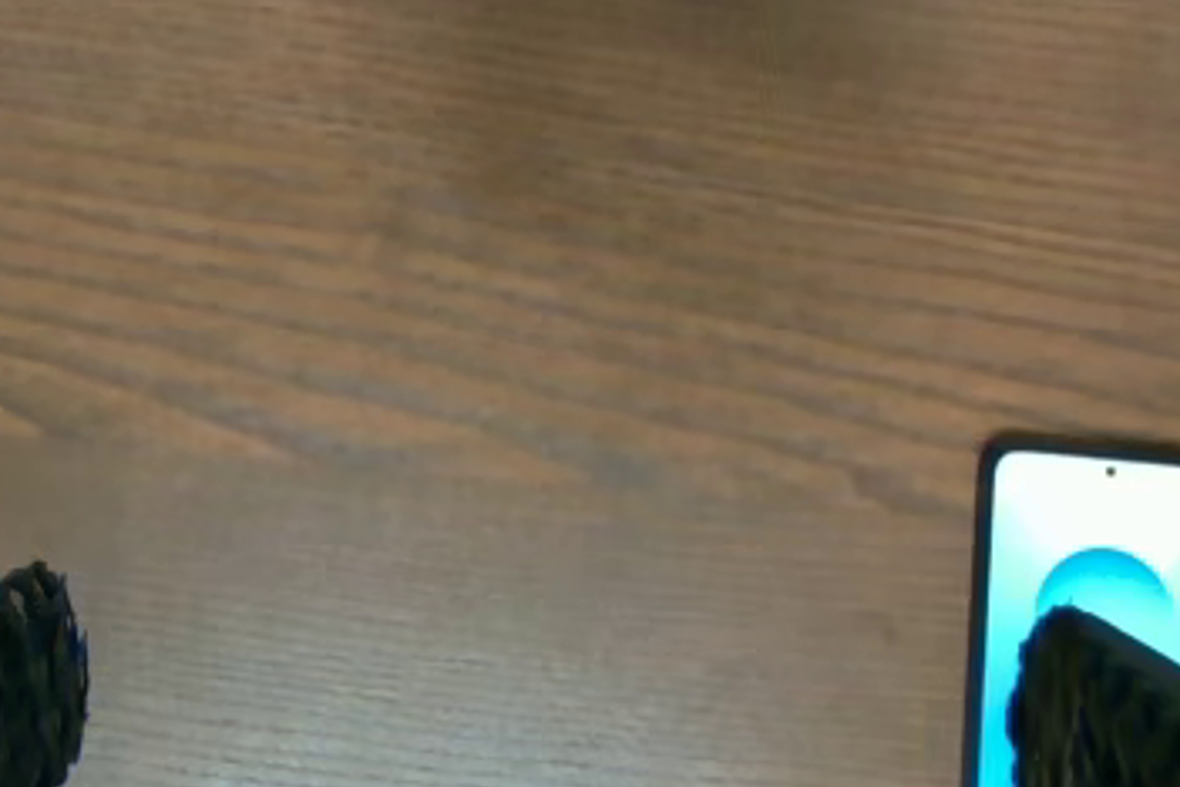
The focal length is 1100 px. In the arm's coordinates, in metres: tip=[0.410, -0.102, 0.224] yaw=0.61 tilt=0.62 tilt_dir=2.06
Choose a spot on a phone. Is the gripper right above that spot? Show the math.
Phone: pixel (1097, 506)
Going straight down, the gripper lands at: (479, 530)
Error right in the image ≈ 0.184 m
Error up in the image ≈ 0.008 m
Image right, in the arm's axes = (cos(yaw), sin(yaw)) = (cos(0.61), sin(0.61)) = (0.820, 0.573)
Image up, in the arm's axes = (-sin(yaw), cos(yaw)) = (-0.573, 0.820)
Move = error right × image right + error up × image up = 0.184 × (0.820, 0.573) + 0.008 × (-0.573, 0.820) = (0.146, 0.112) m
Goal = tip + move = (0.410, -0.102) + (0.146, 0.112) = (0.556, 0.010) m
Distance to move = √(0.146² + 0.112²) = 0.184 m
Lined up (within 0.02 m)? 0.184 ≥ 0.02, so no
